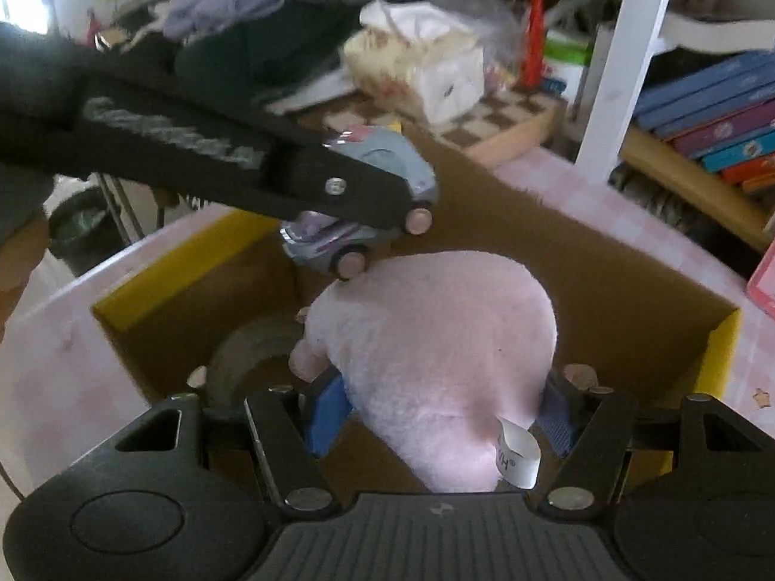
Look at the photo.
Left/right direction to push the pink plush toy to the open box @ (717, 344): right.
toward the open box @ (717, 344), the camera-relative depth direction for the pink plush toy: farther
